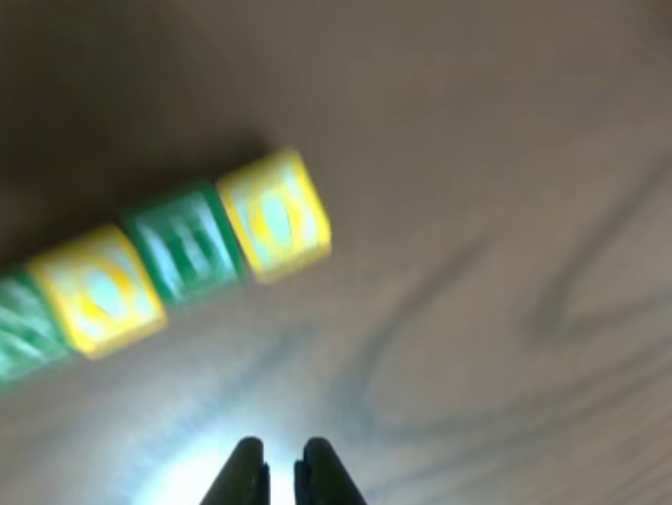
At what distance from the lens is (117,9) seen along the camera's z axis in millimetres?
199

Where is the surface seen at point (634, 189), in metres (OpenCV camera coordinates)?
(0.131, -0.028, 0.265)

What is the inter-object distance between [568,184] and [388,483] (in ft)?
0.483

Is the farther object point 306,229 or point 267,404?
point 267,404

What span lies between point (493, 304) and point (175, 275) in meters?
0.135

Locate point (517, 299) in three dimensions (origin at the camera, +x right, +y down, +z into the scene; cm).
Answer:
(7.6, 2.0, 24.7)

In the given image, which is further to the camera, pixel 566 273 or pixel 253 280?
pixel 566 273

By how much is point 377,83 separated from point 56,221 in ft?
0.435

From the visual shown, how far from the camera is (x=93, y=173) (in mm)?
196

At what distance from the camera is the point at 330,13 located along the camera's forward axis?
0.731 feet

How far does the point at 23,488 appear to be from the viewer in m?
0.187

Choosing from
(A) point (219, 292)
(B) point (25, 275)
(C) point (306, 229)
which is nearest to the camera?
(B) point (25, 275)

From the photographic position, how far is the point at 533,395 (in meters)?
0.249

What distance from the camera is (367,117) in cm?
22.7

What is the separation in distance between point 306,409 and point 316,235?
0.073 m

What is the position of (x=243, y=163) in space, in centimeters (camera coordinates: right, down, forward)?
(-3.5, -3.3, 21.2)

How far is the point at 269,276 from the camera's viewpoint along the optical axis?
215 millimetres

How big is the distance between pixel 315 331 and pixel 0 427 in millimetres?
118

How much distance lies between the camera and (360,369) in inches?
8.89

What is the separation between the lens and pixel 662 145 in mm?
270

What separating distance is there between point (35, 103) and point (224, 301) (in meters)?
0.097

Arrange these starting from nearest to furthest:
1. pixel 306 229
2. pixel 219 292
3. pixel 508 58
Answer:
pixel 306 229
pixel 219 292
pixel 508 58

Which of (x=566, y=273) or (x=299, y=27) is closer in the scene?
(x=299, y=27)
